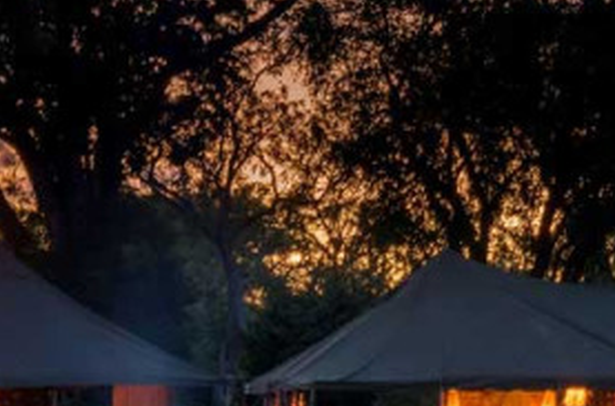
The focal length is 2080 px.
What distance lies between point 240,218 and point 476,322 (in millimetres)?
19640

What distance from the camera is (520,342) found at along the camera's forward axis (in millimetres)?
23745

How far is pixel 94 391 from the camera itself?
30425mm

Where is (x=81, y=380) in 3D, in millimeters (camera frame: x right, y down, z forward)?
(-2412, 1896, 22077)

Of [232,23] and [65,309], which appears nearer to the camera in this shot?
[65,309]

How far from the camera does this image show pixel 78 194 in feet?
92.1

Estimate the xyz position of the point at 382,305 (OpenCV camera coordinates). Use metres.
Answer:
(0.89, 1.21, 24.67)

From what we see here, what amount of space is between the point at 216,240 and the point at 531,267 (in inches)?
345

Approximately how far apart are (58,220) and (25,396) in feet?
10.2

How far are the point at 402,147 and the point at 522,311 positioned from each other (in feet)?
18.7

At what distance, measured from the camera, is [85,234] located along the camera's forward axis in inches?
1103

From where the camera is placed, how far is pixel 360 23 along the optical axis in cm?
2939

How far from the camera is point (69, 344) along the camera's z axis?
2257cm

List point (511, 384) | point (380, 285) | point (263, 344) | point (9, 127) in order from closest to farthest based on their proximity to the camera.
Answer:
point (511, 384) < point (9, 127) < point (263, 344) < point (380, 285)

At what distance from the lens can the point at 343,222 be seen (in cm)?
3170

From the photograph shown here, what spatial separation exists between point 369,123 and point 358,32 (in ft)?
4.31

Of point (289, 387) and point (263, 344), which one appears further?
point (263, 344)

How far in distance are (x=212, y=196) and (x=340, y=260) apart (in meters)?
3.04

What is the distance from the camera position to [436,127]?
29270 millimetres

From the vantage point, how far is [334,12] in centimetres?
2944

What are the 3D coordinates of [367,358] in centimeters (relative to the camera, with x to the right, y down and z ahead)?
(67, 174, 2338)

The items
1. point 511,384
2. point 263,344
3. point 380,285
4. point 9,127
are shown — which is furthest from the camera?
point 380,285

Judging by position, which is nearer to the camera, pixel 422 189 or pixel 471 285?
pixel 471 285
